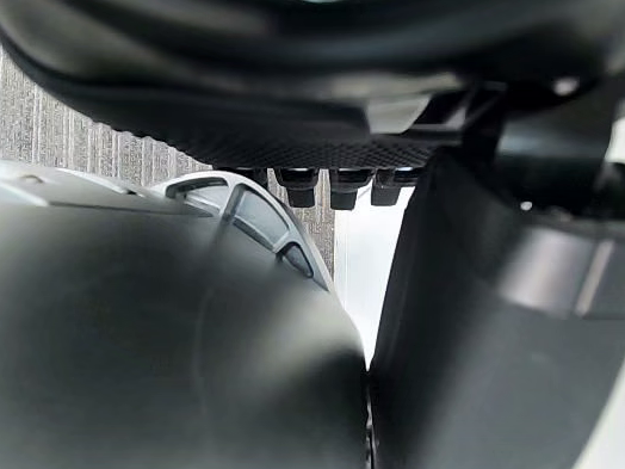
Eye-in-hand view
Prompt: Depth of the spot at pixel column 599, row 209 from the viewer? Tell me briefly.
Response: 5.1 cm, roughly.

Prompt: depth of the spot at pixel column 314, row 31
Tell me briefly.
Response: Maybe 4.6 cm.

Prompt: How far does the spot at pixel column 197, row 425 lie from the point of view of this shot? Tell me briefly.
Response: 6.0 cm from the camera.

